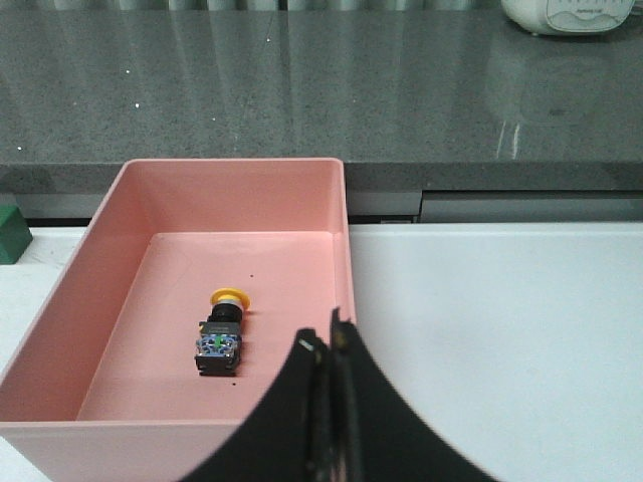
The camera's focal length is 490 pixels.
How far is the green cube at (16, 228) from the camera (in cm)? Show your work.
Real size ~ 6.4 cm
Edge pixels: (16, 206), (16, 262)
Size in the image = 262 - 206 = 56 px
Distance = focal length * real size / size in the image = 490 * 6.4 / 56 = 56.0 cm
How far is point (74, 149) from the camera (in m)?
0.581
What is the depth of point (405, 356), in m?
0.464
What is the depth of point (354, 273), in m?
0.550
